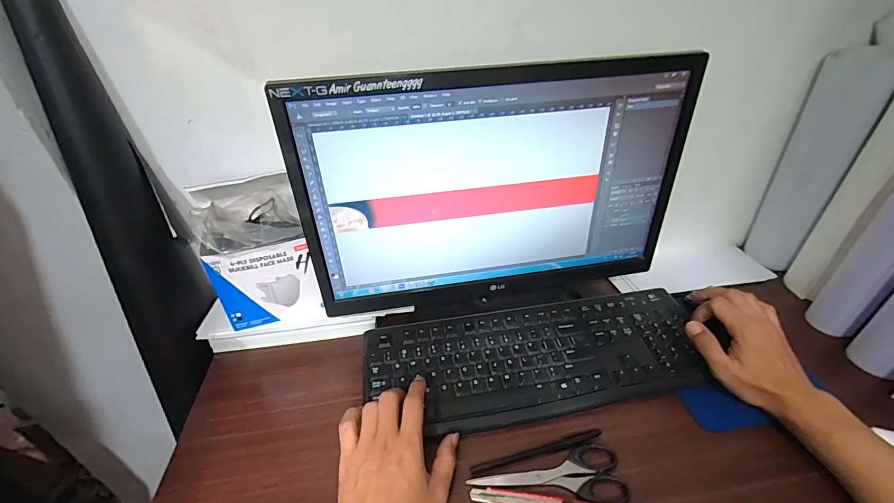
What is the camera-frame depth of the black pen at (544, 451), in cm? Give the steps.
Edge pixels: (470, 473), (601, 431)
Real size across the view ~ 14.5 cm
Size in the image = sqrt((601 - 470)**2 + (473 - 431)**2) = 138 px
Focal length ~ 380 px
Distance = focal length * real size / size in the image = 380 * 14.5 / 138 = 39.9 cm
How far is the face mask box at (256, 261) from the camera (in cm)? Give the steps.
Edge pixels: (236, 182), (272, 324)
Real size across the view ~ 18.8 cm
Size in the image = sqrt((272 - 236)**2 + (324 - 182)**2) = 146 px
Distance = focal length * real size / size in the image = 380 * 18.8 / 146 = 48.9 cm
